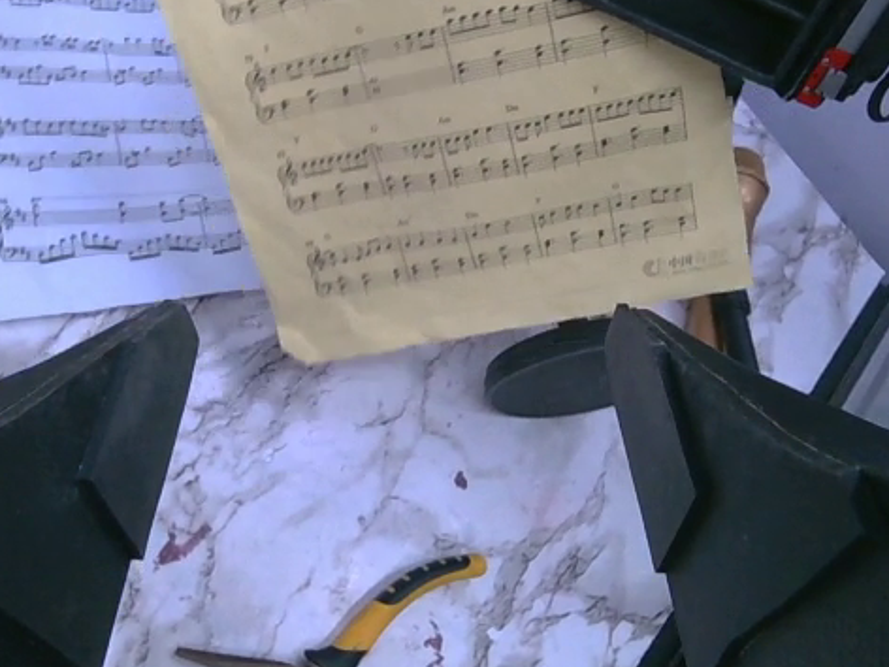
Consider two statements: the yellow sheet-music page at pixel column 460, row 153 is to the right of the white page at pixel column 93, row 191, and the yellow sheet-music page at pixel column 460, row 153 is to the left of the white page at pixel column 93, row 191. Which statement fails, the second claim or the first claim? the second claim
An instruction says 'move ___ from the white page at pixel column 93, row 191 to reach the yellow sheet-music page at pixel column 460, row 153' in the camera's view. Which word would make it wrong, right or left? left
